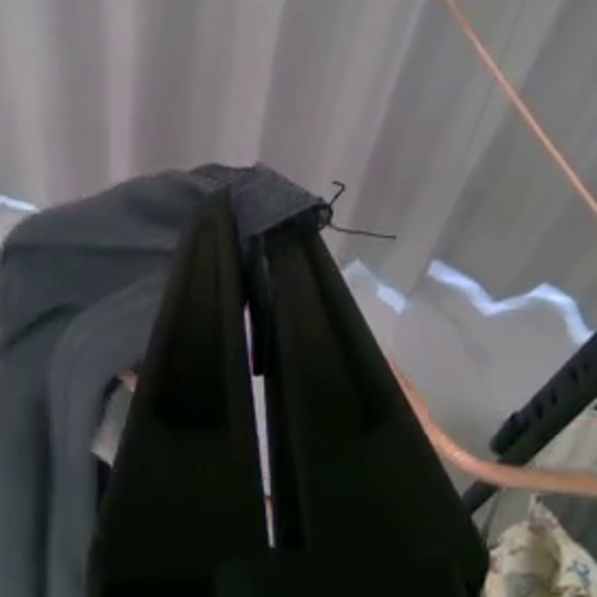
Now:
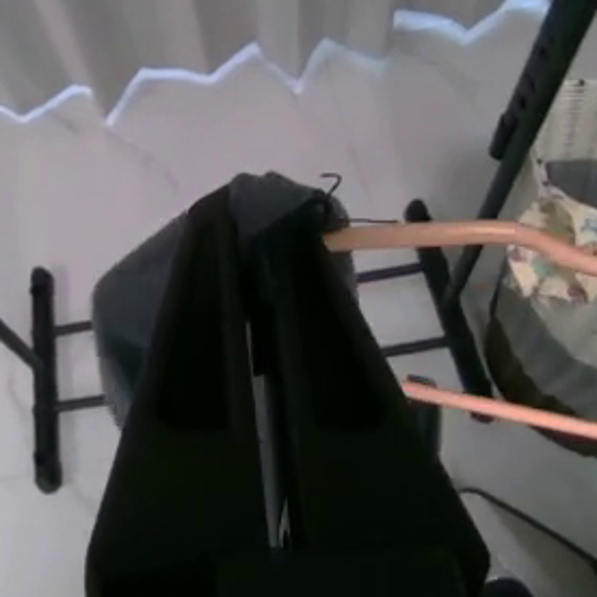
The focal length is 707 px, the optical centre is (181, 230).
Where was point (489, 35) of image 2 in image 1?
[513, 315]
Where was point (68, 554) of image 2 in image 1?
out of view
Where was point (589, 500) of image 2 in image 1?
out of view
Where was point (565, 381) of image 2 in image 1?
out of view
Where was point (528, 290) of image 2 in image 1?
out of view
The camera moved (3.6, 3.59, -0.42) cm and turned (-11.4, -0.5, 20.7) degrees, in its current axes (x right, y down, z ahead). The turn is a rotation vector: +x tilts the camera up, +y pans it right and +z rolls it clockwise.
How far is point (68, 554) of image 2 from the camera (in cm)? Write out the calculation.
Same point in image 1: out of view, so can't triangulate
Depth ~ 108.1 cm
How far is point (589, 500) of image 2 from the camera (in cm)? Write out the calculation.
Same point in image 1: out of view, so can't triangulate
Depth ~ 102.8 cm
